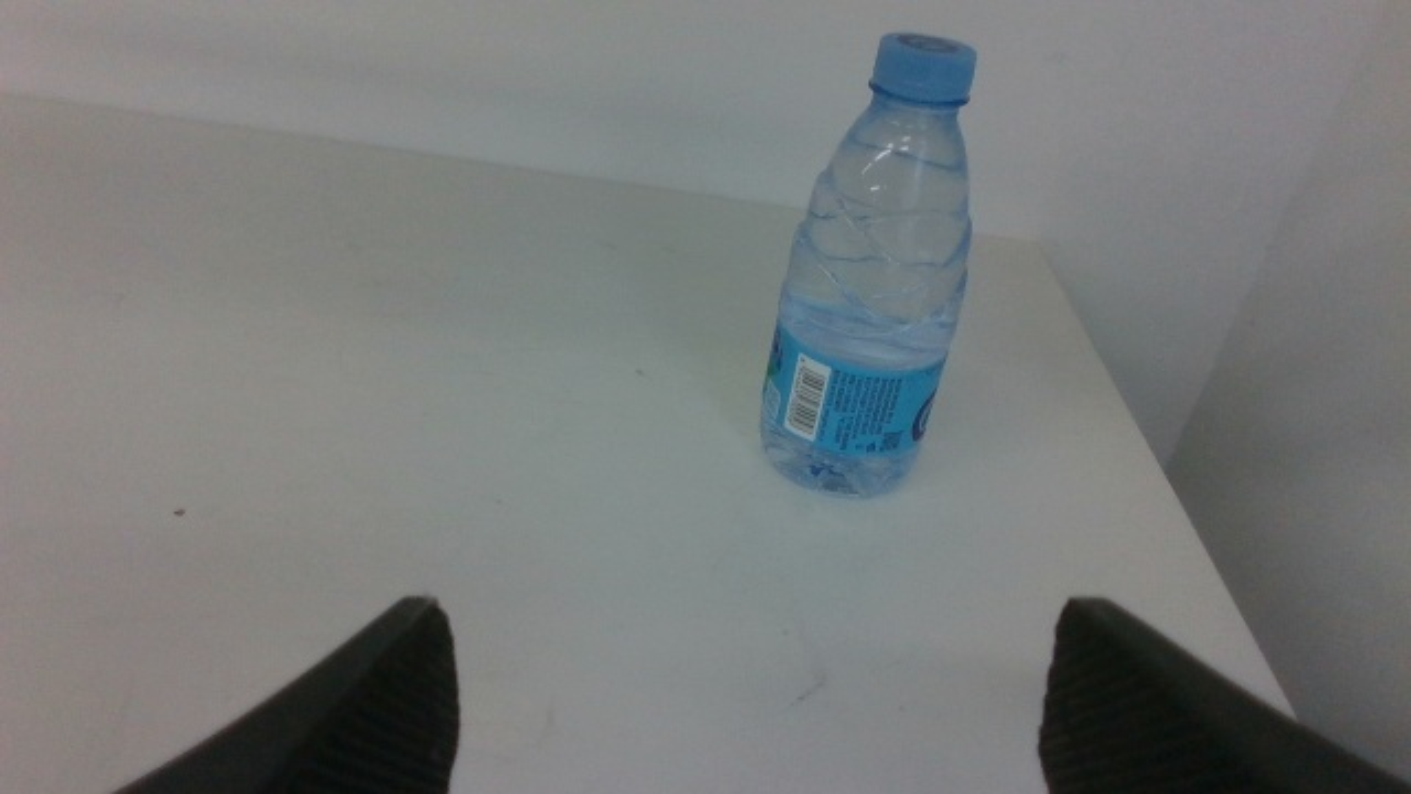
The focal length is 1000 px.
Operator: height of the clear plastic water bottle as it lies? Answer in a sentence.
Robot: It stands 16.8 cm high.
